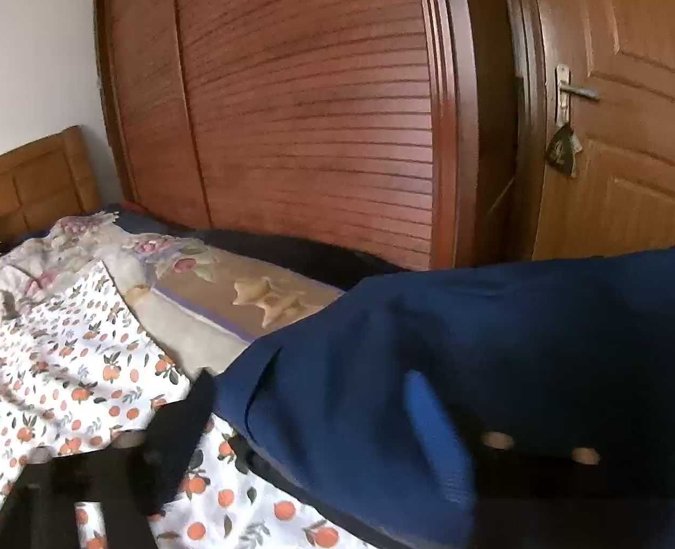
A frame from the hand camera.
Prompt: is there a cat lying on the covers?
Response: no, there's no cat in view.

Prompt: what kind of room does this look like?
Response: it looks like a bedroom.

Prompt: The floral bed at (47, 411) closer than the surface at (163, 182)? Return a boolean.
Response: true

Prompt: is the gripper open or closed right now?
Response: it looks open, with its jaws spread apart.

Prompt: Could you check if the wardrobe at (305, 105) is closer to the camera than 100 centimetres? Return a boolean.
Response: true

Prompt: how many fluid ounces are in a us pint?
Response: there are 16 fluid ounces in a us pint.

